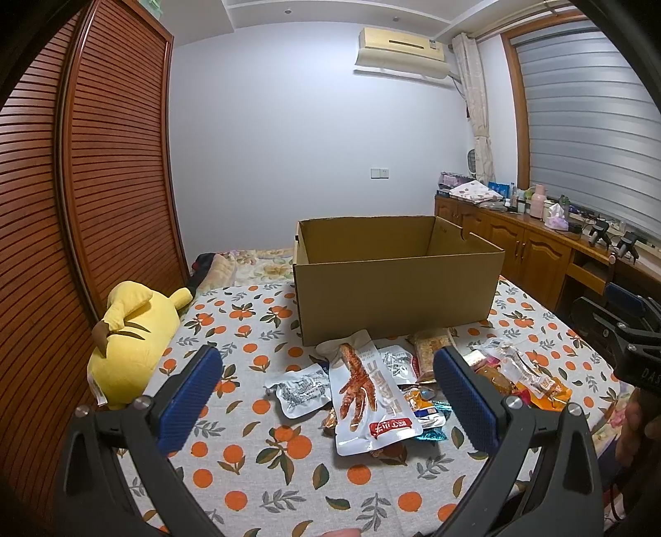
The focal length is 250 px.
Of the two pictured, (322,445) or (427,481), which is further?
(322,445)

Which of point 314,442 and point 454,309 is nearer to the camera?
point 314,442

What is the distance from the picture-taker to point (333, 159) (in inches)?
78.97

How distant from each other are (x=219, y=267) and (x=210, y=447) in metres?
0.98

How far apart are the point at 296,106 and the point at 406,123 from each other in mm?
991

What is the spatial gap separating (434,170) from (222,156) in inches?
76.09

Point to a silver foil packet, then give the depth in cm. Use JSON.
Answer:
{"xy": [298, 392], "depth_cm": 24.2}

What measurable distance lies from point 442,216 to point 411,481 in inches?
92.95

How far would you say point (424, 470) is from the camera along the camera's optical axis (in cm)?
16.3

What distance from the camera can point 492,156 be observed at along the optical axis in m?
1.73

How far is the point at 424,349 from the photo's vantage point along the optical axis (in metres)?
0.29

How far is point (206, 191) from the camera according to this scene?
1.94 metres

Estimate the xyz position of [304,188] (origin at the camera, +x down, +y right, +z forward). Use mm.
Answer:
(-735, -206, 2073)

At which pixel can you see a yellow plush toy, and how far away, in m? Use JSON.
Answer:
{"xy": [127, 335], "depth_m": 0.412}

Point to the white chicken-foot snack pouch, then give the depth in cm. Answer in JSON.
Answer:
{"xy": [366, 398], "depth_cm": 22.1}

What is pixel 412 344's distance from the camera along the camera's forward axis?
329 mm

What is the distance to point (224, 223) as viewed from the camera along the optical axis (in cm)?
208.0

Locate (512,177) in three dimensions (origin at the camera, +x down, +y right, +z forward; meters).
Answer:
(-0.798, 1.514, 1.579)

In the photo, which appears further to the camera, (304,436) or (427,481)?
(304,436)

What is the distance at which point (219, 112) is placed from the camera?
5.503ft
